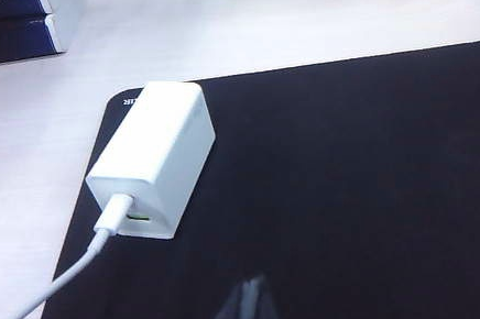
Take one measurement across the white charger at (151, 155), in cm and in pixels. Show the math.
Physical span ≈ 4.8 cm
Edges: (111, 138), (198, 175)
Span in pixels = √((198 - 111)² + (175 - 138)²) = 95 px
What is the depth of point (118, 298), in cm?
21.8
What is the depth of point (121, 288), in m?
0.222
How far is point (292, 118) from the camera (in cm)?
29.9
